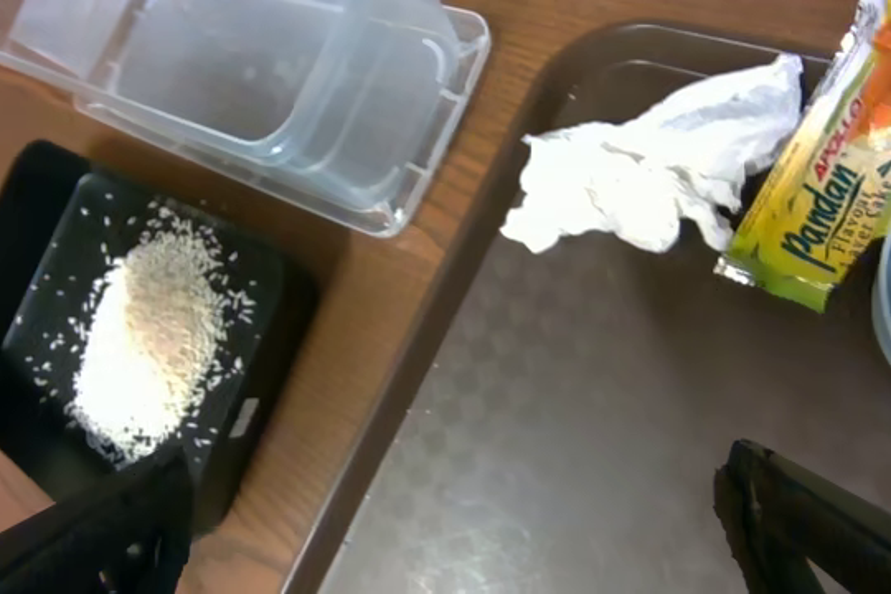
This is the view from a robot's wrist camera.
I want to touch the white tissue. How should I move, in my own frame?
7.5 centimetres right, 2.0 centimetres up and 16.3 centimetres forward
